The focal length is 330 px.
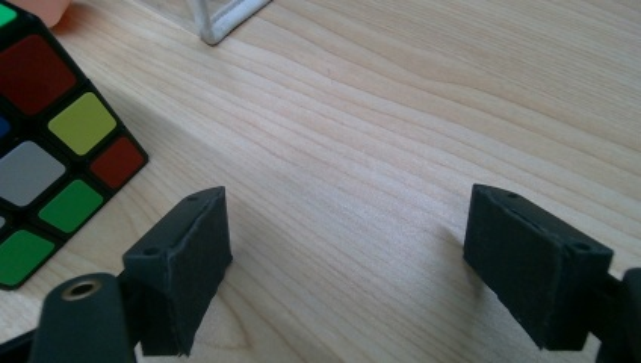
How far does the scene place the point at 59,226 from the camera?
9.9 centimetres

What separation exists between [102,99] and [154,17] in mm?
94

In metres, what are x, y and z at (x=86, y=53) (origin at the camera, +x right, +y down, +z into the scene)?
(-0.107, -0.059, 0.150)

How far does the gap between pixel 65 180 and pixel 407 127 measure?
115mm

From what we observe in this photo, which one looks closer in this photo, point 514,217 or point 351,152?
point 514,217

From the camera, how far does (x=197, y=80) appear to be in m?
0.141

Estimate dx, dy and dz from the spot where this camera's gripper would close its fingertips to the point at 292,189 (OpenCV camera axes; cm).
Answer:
(-1.8, -0.6, 0.2)

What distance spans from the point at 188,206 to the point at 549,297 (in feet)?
0.256

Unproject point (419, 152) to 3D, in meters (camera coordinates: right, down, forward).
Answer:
(0.037, -0.011, 0.123)

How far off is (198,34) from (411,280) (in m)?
0.140

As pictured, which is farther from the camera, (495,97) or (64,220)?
(495,97)

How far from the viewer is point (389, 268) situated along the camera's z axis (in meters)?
0.101

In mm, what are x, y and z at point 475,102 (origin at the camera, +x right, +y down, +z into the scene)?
(64, -33, 135)

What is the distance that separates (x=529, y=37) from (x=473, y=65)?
3.8cm

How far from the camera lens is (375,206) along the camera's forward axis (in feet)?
0.366

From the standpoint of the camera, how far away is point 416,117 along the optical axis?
0.131 meters

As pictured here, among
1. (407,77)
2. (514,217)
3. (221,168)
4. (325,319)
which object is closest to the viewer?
(514,217)

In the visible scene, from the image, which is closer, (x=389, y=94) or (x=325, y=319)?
(x=325, y=319)

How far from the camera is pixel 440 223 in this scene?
10.8cm

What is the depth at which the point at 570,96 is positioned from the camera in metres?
0.137

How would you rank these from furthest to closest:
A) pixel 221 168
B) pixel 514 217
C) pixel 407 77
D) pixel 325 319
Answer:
pixel 407 77 > pixel 221 168 > pixel 325 319 > pixel 514 217

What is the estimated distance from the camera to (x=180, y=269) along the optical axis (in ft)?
0.202

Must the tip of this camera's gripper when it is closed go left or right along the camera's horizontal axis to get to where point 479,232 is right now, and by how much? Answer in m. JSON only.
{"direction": "right", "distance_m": 0.032}

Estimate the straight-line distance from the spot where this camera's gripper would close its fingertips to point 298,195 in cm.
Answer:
1.7

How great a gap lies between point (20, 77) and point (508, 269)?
0.118 m

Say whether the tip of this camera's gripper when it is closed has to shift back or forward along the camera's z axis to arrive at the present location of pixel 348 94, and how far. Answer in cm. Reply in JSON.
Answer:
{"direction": "forward", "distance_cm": 2.5}

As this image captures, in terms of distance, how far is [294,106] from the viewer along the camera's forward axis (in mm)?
134
